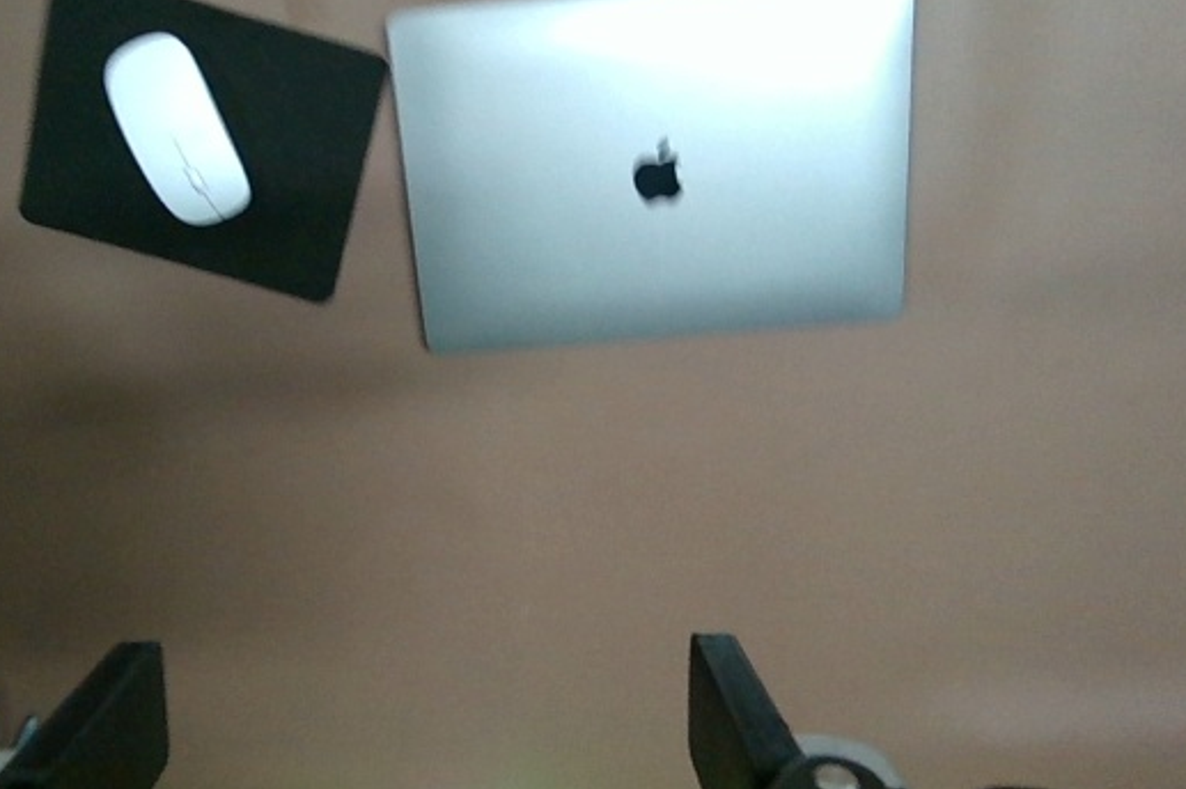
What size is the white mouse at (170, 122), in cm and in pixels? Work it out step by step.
Actual size ~ 11.6 cm
Edges: (132, 39), (216, 222)
Apparent size = sqrt((216 - 132)**2 + (222 - 39)**2) = 201 px
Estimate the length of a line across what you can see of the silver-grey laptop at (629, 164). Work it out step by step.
Actual size ~ 30.2 cm
Edges: (406, 187), (908, 136)
Apparent size = sqrt((908 - 406)**2 + (187 - 136)**2) = 505 px
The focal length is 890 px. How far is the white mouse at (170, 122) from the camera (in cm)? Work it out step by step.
Depth = focal length * actual size / apparent size = 890 * 11.6 / 201 = 51.4 cm
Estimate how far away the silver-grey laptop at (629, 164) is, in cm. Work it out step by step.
Depth = focal length * actual size / apparent size = 890 * 30.2 / 505 = 53.2 cm
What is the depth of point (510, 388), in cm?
58.7
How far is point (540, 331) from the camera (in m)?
0.569
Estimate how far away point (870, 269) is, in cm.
55.0
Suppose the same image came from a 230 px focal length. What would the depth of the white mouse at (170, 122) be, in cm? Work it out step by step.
Depth = focal length * actual size / apparent size = 230 * 11.6 / 201 = 13.3 cm
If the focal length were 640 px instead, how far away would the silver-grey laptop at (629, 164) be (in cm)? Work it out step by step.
Depth = focal length * actual size / apparent size = 640 * 30.2 / 505 = 38.3 cm
